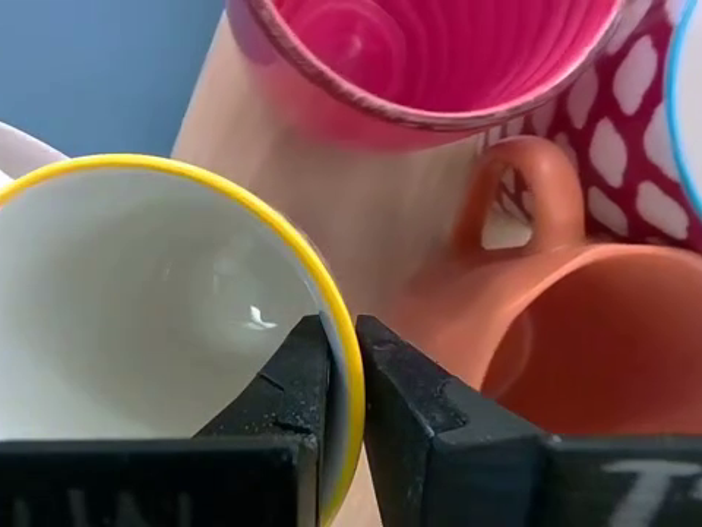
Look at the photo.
The spot at (601, 215) has a depth from the camera of 5.4 in.
The spot at (388, 453) appears at a camera distance of 3.0 in.
Between the spot at (370, 387) and the spot at (648, 177), the one that lies farther from the camera is the spot at (648, 177).
Measured from the camera, the spot at (149, 60) is 8.8 in away.
When the spot at (280, 189) and the spot at (568, 251) are compared by distance to the camera, the closer is the spot at (568, 251).
Going straight from the spot at (568, 251) to the spot at (648, 177) covers 0.9 in.
distance from the spot at (149, 60) to the spot at (601, 215) is roughly 8.2 in
